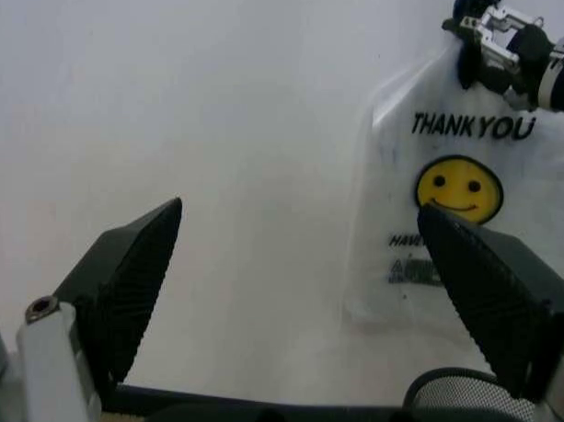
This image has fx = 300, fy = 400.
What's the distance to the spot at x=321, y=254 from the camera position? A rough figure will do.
52 centimeters.
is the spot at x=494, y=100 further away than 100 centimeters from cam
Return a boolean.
False
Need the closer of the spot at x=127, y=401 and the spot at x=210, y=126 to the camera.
The spot at x=210, y=126.
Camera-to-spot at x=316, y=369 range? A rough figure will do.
58 centimeters.
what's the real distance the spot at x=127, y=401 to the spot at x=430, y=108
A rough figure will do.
68 centimeters.
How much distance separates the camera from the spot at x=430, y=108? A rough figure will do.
46 centimeters.
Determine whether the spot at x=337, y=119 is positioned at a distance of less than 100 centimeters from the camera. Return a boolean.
True
